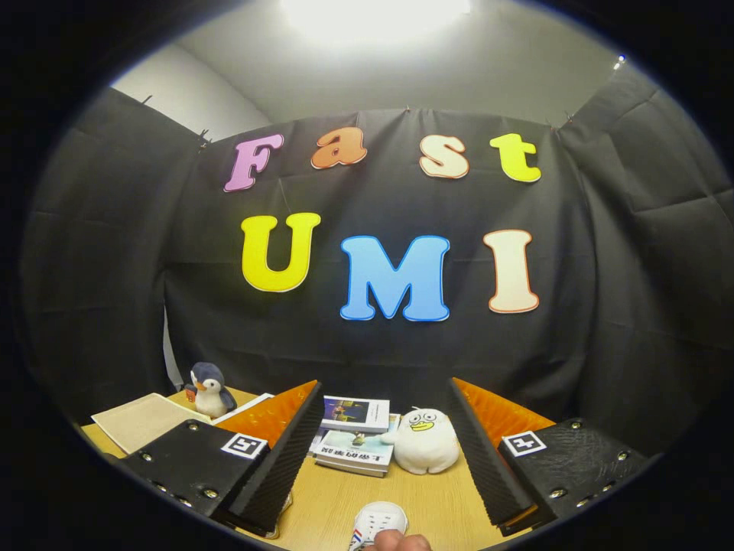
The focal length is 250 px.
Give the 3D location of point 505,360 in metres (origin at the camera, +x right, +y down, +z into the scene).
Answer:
(0.463, 0.325, 0.707)

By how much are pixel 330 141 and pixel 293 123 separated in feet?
1.026

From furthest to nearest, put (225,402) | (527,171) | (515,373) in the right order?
(527,171) > (515,373) > (225,402)

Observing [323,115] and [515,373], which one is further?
[323,115]

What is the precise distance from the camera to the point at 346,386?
2.672 feet

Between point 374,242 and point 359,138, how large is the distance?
0.564 m

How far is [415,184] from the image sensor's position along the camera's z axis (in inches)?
33.60

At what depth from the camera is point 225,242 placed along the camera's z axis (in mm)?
983

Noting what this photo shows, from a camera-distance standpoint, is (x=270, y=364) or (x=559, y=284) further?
(x=270, y=364)

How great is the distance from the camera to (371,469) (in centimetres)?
37.0

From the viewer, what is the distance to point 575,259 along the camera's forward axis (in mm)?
676

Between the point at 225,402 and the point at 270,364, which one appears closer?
the point at 225,402

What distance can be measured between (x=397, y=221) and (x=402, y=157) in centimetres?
32.3

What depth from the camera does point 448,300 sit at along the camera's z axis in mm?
774

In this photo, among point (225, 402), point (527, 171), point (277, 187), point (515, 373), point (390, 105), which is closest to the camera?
point (225, 402)

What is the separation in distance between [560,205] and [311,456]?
1237mm

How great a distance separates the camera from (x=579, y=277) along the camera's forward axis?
661 millimetres

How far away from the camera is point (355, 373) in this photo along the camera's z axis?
814 millimetres

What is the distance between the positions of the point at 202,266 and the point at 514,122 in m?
1.658

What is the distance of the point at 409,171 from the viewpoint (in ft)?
2.841

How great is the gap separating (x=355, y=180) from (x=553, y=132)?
1022 millimetres

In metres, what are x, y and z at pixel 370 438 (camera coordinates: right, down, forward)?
(-0.001, 0.440, 0.474)

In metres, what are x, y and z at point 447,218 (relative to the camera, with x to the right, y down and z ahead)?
(0.273, -0.227, 0.812)
